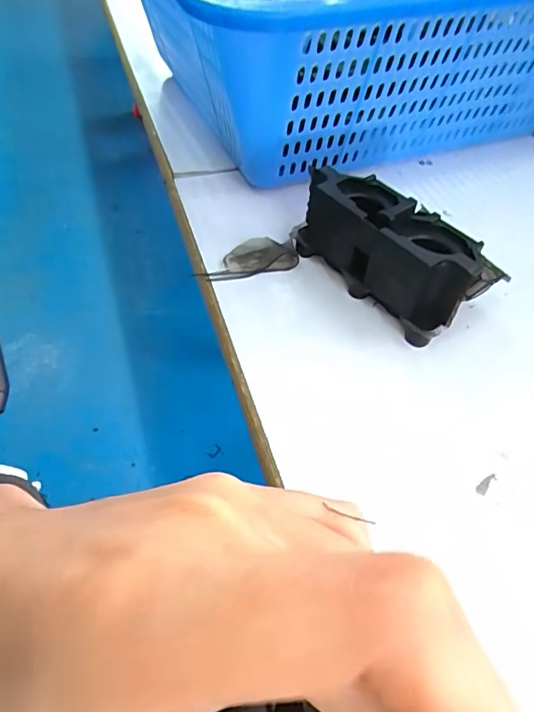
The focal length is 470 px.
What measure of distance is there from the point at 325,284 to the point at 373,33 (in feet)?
0.43

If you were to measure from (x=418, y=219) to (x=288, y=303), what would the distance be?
3.29 inches

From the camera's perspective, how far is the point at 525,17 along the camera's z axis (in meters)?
0.28

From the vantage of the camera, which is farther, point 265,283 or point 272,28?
point 265,283

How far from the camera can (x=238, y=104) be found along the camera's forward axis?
0.28 metres

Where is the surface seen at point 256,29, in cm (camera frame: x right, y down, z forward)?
(-0.4, -14.4, 20.9)

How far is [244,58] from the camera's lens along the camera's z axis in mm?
232

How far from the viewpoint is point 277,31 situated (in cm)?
21.4

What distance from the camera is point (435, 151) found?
0.36 m

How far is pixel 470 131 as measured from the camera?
1.153 ft

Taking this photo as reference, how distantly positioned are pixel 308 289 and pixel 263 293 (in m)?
0.03

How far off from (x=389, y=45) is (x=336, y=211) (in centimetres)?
9.9

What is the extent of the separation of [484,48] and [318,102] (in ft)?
0.36

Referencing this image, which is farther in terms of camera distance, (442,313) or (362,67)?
(362,67)

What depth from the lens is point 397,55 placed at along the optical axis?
0.27 m

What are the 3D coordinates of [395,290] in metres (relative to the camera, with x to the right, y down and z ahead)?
(0.065, -0.033, 0.240)

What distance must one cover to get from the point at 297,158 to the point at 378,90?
0.197 feet

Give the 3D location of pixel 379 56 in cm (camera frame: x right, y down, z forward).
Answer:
(6.2, -16.5, 26.1)

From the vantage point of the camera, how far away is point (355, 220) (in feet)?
0.78

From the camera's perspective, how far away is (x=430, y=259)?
0.22 meters

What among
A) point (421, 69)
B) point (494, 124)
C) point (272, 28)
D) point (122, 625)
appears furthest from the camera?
point (494, 124)

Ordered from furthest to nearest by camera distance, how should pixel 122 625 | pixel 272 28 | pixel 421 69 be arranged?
pixel 421 69, pixel 272 28, pixel 122 625
